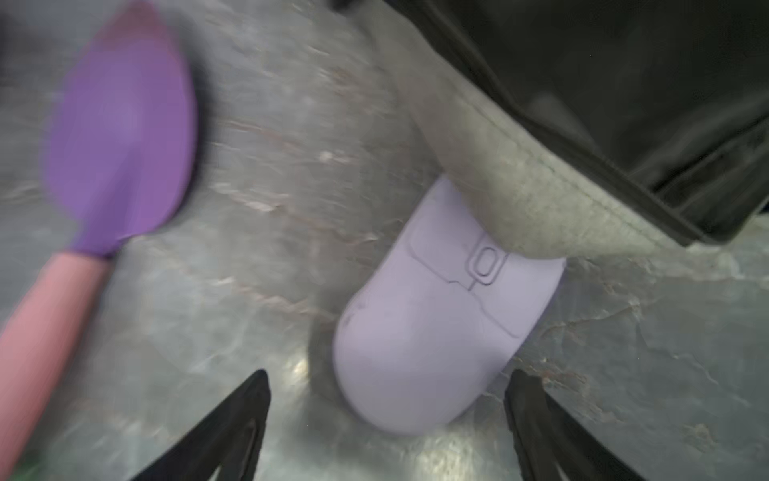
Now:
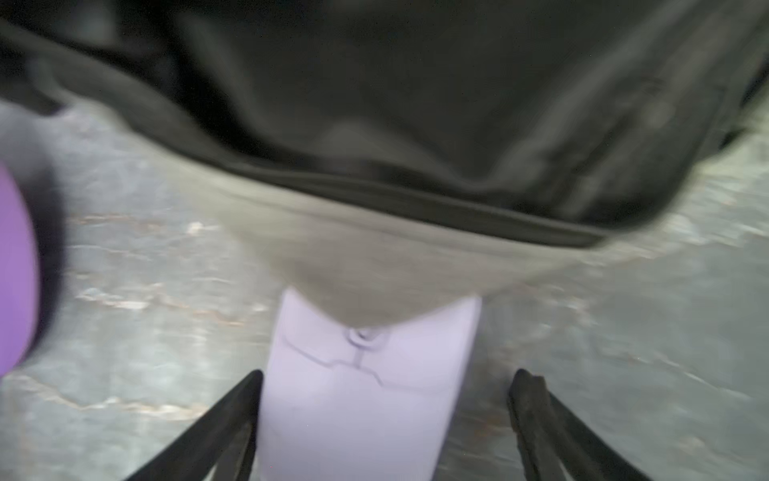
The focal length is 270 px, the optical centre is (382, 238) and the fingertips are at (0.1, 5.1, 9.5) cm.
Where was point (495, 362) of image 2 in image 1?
[557, 329]
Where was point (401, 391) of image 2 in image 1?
[494, 325]
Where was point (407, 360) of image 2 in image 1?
[505, 300]
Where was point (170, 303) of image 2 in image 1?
[294, 214]
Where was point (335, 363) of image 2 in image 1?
[453, 282]
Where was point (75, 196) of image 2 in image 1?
[222, 100]
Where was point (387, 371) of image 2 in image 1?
[489, 302]
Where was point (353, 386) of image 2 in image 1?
[458, 305]
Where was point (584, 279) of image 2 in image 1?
[643, 284]
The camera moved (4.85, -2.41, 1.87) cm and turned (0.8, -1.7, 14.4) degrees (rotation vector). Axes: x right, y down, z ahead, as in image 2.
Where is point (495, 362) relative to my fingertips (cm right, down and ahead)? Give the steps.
Match in image 1: (557, 329)
Lens distortion: small
Without the rotation = (557, 329) rotated by (-0.8, 1.7, -14.4) degrees = (587, 286)
Shift in x = 587 - 495 = 92 px
Pixels from centre = 587 - 382 = 205 px
Depth = (focal length * move right - pixels from centre * move ahead) / shift = (270 * 4.85 - 205 * 1.87) / 92 = (1309.5 - 383.35) / 92 = 926.15 / 92 = 10.1 cm
Right of the camera ~ 4.2 cm
Down from the camera ~ 4.3 cm
From the fingertips = (right, down, depth) - fingertips = (4.2, 4.3, 10.1) - (0.1, 5.1, 9.5) = (4.1, -0.8, 0.6) cm
Between the fingers? maybe
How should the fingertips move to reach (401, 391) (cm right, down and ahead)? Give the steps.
Match in image 1: (494, 325)
Lens distortion: small
Without the rotation = (494, 325) rotated by (-0.8, 1.7, -14.4) degrees = (523, 298)
Shift in x = 523 - 401 = 122 px
Pixels from centre = 523 - 382 = 141 px
Depth = (focal length * move right - pixels from centre * move ahead) / shift = (270 * 4.85 - 141 * 1.87) / 122 = (1309.5 - 263.67) / 122 = 1045.83 / 122 = 8.6 cm
Right of the camera ~ 0.6 cm
Down from the camera ~ 4.6 cm
From the fingertips = (right, down, depth) - fingertips = (0.6, 4.6, 8.6) - (0.1, 5.1, 9.5) = (0.5, -0.5, -0.9) cm
Between the fingers? yes
